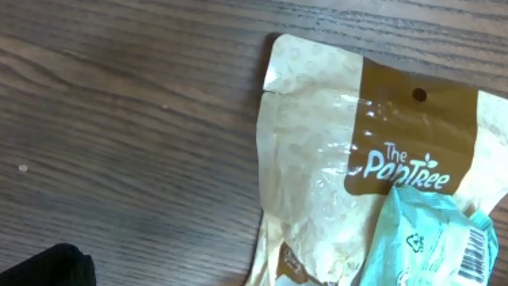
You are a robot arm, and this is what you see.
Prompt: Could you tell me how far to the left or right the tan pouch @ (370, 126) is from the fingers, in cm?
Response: 3.2 cm right

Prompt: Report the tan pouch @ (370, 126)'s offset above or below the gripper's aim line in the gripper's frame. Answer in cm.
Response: 2.1 cm down

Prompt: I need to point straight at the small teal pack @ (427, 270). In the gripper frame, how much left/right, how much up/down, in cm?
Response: 5.8 cm right, 7.9 cm down

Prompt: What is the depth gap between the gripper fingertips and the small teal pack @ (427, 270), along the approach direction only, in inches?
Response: roughly 3.1 in

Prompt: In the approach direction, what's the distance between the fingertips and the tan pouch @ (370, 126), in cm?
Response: roughly 10.8 cm

